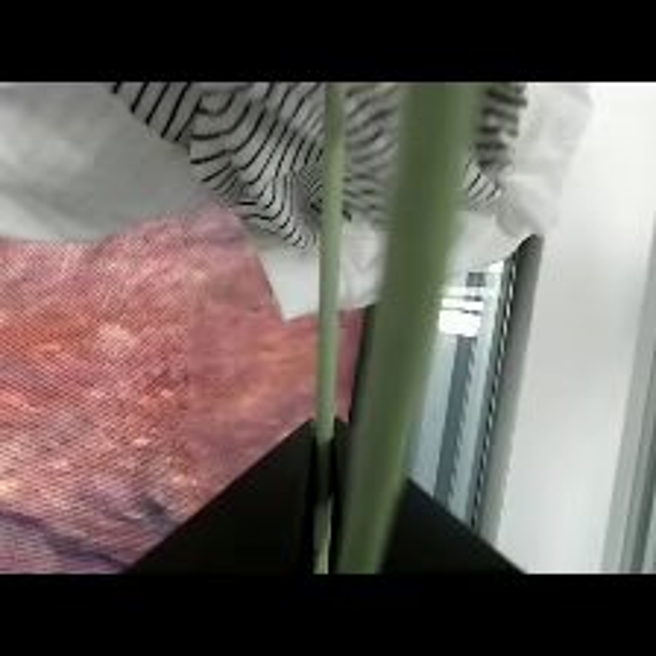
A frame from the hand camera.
Q1. What's the camera depth reading for the spot at (x=595, y=127)?
[A] 31.0 cm
[B] 21.8 cm
A1. A

Q2. What is the Euclidean distance between the spot at (x=136, y=405) and the spot at (x=499, y=238)?
[A] 15.5 cm
[B] 8.1 cm
[C] 4.2 cm
A2. A

Q3. Please report the distance between the lens and the spot at (x=106, y=446).
[A] 41.8 cm
[B] 27.0 cm
[C] 17.4 cm
A3. B

